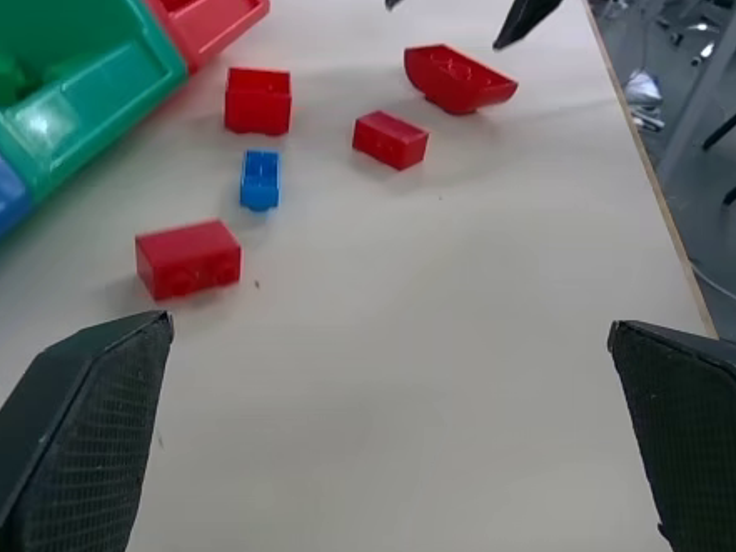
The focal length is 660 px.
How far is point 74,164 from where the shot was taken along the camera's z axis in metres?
0.235

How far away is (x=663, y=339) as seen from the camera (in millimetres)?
90

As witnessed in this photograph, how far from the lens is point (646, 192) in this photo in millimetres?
333

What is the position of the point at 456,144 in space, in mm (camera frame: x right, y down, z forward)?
(46, -69, 348)

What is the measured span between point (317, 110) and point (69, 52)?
12.4 cm

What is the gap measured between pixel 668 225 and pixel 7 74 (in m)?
0.299

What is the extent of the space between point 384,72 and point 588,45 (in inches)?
7.41

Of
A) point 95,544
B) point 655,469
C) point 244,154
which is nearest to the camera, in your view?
point 95,544

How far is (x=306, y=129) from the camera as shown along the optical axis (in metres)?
0.338

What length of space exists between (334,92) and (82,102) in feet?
0.530

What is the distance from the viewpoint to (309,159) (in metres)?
0.314

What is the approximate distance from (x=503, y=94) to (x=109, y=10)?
21.3 centimetres

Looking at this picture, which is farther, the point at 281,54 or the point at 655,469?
the point at 281,54

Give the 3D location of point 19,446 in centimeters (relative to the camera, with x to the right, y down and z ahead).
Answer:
(-3.3, 1.6, 6.1)

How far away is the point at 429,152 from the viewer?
33.7cm

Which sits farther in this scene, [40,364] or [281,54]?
[281,54]

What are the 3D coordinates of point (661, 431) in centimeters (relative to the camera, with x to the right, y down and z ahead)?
(3.8, 2.0, 8.7)

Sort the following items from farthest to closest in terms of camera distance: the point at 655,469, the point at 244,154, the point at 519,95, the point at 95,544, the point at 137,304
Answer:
the point at 519,95, the point at 244,154, the point at 137,304, the point at 655,469, the point at 95,544

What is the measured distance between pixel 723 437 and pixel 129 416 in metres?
0.070

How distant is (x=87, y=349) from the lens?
0.253ft

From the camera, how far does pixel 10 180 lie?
20.5cm

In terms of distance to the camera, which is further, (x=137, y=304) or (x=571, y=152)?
(x=571, y=152)

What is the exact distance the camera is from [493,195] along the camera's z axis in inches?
12.23
